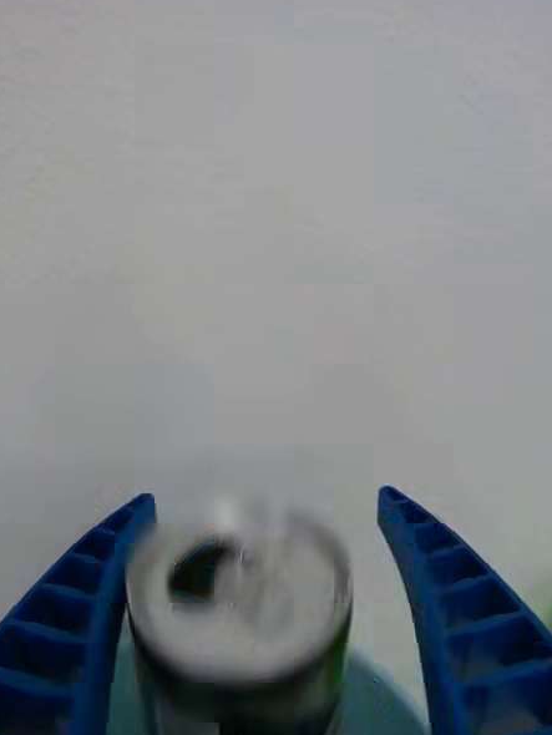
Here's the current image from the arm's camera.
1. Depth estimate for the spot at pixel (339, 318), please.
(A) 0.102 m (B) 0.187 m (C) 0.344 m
B
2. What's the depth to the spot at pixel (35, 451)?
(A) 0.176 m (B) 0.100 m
A
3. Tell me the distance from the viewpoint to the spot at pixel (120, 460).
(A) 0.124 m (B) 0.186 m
B
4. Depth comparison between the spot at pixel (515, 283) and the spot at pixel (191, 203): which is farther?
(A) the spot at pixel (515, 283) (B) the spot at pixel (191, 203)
A
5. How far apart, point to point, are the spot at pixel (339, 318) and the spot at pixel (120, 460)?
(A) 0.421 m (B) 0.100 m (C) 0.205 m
B
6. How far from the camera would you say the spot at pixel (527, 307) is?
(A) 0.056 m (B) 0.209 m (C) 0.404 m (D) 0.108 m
B
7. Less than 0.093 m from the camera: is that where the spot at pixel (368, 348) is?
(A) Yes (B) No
B
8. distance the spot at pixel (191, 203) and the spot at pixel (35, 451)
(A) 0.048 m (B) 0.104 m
B
